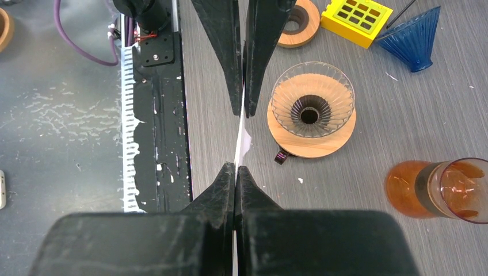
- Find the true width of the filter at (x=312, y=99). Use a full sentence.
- From the image, the width of the filter at (x=312, y=99) is estimated at 106 mm.
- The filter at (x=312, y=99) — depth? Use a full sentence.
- Along the camera's viewing axis, the filter at (x=312, y=99) is 346 mm out.
